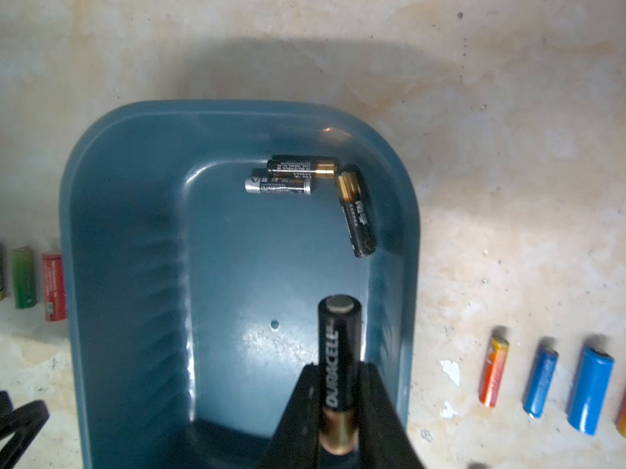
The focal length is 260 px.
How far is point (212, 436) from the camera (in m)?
0.20
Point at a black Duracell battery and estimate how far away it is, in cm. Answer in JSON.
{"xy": [339, 310], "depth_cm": 7.6}
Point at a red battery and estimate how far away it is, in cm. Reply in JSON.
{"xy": [55, 303], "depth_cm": 19.4}
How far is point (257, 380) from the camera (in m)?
0.19
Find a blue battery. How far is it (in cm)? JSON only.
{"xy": [595, 370], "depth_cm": 16.1}
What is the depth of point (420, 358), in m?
0.18
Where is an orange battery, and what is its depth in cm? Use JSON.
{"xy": [498, 344], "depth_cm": 16.8}
